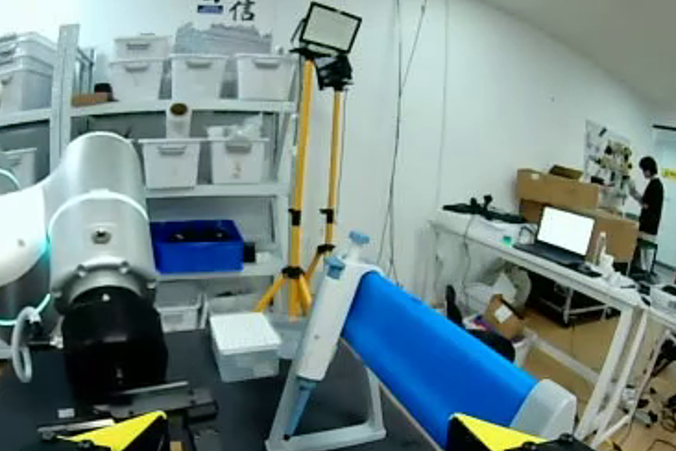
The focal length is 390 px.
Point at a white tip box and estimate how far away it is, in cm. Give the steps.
Pixel: (248, 341)
Endpoints: (213, 350), (278, 339)
Size in the image = sqrt((278 - 213)^2 + (350 - 339)^2) = 66 px
True size ≈ 11.0 cm
Distance = focal length * true size / size in the image = 390 * 11.0 / 66 = 65.0 cm
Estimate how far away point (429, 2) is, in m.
2.277
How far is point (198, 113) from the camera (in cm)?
189.7
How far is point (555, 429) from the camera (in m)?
0.153
